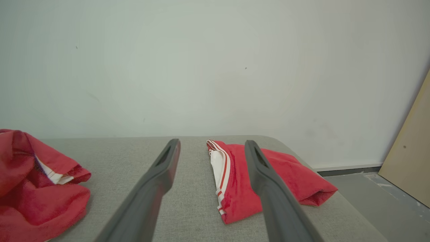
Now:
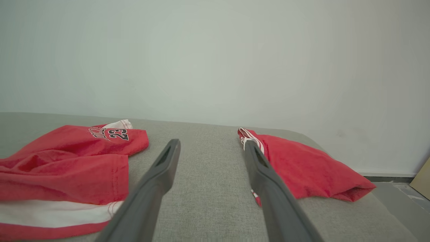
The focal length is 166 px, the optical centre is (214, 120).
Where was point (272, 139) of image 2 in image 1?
[240, 148]
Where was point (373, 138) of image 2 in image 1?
[340, 134]
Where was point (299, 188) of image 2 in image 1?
hidden
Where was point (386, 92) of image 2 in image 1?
[347, 90]
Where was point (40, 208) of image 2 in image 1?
out of view
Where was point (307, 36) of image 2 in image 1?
[270, 43]
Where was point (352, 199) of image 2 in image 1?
[317, 203]
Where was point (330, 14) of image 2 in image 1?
[290, 21]
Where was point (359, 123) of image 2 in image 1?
[326, 122]
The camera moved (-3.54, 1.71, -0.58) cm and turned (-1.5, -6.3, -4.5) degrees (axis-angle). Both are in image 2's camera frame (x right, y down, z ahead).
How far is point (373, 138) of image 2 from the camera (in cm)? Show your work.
Same point in image 1: (340, 134)
Lens distortion: too large to triangulate
Estimated depth ≈ 73.8 cm
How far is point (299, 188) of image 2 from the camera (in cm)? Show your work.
Same point in image 1: hidden, so can't triangulate
Estimated depth ≈ 25.7 cm
